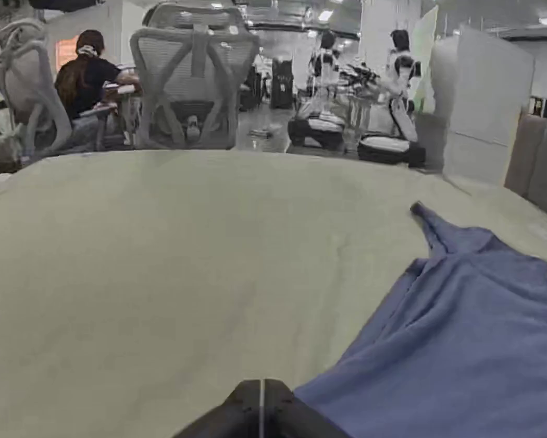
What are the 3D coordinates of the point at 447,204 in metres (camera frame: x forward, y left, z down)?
(0.714, -0.466, -0.051)

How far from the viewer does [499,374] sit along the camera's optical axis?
218mm

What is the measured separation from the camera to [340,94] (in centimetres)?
369.0

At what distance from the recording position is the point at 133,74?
1159 millimetres

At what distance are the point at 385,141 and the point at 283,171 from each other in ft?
8.066

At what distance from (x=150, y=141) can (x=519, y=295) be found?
1.432 m

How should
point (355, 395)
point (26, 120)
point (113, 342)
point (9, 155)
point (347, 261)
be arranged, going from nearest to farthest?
point (355, 395), point (113, 342), point (347, 261), point (26, 120), point (9, 155)

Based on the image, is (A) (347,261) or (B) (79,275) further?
(A) (347,261)

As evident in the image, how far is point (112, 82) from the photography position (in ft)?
4.556

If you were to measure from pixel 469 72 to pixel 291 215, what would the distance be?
317.7cm

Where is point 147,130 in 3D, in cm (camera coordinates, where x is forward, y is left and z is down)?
(127.6, 57.8, -42.8)

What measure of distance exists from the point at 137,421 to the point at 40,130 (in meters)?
1.637

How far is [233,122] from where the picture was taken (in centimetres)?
136.0

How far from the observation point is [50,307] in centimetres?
26.5

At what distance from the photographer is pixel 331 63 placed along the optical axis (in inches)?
131.26

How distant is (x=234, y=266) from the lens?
1.227ft

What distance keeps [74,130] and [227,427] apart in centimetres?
169.3

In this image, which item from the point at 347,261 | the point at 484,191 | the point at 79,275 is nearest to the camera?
the point at 79,275

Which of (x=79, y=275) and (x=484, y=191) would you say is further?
(x=484, y=191)

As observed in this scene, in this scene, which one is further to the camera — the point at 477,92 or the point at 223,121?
the point at 477,92

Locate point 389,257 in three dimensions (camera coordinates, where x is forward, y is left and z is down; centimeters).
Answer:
(42.7, -17.6, 5.5)

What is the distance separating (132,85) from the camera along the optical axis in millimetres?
1198

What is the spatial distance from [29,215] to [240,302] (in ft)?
1.710
